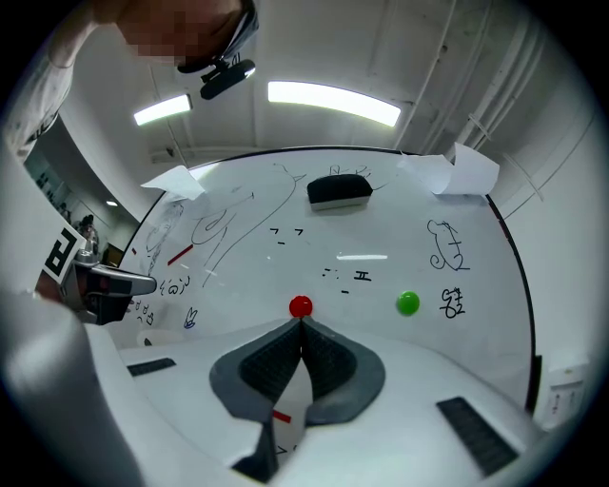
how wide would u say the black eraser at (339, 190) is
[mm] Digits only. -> 59
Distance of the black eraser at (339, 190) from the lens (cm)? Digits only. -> 24.1
